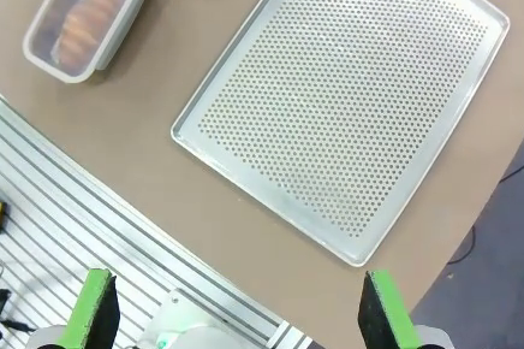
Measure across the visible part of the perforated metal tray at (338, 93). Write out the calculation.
True size ≈ 30.9 cm
Opposite edges: (250, 15), (440, 148)
Size in the image = √((440 − 250)² + (148 − 15)²) = 232 px
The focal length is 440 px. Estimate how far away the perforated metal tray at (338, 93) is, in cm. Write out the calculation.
Distance from the camera = focal length × true size / size in the image = 440 × 30.9 / 232 = 58.6 cm
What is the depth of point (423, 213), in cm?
52.9
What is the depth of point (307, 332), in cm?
54.2
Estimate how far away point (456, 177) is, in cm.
52.5
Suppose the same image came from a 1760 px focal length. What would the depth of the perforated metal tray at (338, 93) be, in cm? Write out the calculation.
Distance from the camera = focal length × true size / size in the image = 1760 × 30.9 / 232 = 234.4 cm
